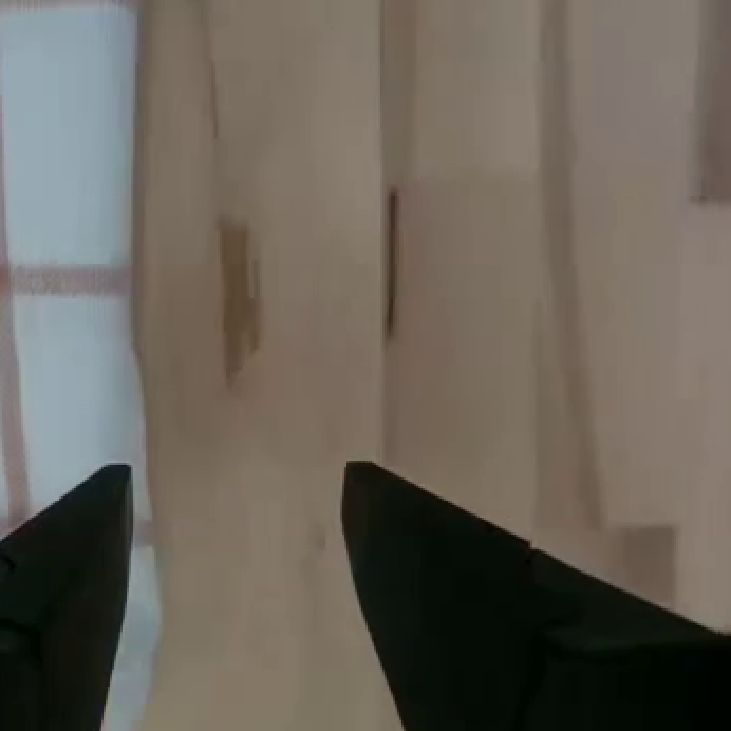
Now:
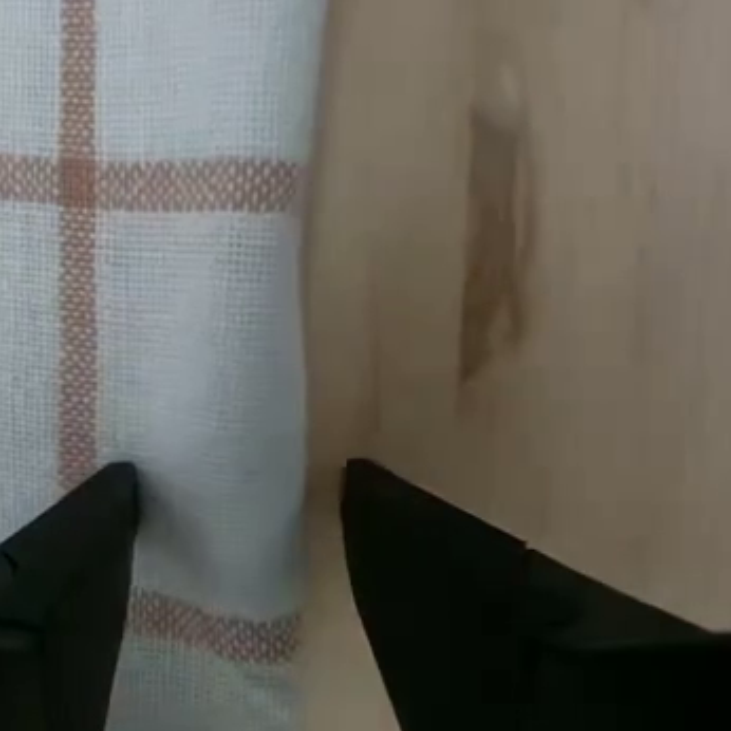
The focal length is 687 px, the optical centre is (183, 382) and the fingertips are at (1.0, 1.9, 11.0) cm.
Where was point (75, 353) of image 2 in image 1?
[7, 385]
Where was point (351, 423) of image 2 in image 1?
[167, 417]
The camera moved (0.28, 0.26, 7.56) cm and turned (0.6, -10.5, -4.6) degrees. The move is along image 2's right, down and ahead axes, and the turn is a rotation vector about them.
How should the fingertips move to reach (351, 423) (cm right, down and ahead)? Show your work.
In image 1: (167, 417)
Lens distortion: small
With the camera's turn undone = (167, 417) rotated by (-0.6, 10.5, 4.6) degrees = (291, 428)
Disparity in x = 291 - 351 = -60 px
Pixels from centre = 291 - 183 = 108 px
Depth = (focal length · move right - pixels from centre · move ahead) / disparity = (687 · 0.28 - 108 · 7.56) / (-60) = (192.36 - 816.48) / (-60) = -624.12 / (-60) = 10.4 cm
Right of the camera = (x - centre x) · depth / focal length = (351 - 183) · 10.4 / 687 = 2.5 cm
Down from the camera = (y - centre y) · depth / focal length = (423 - 382) · 10.4 / 687 = 0.6 cm
Offset = (right, down, depth) - fingertips = (2.5, 0.6, 10.4) - (1.0, 1.9, 11.0) = (1.5, -1.3, -0.6) cm
Between the fingers? maybe
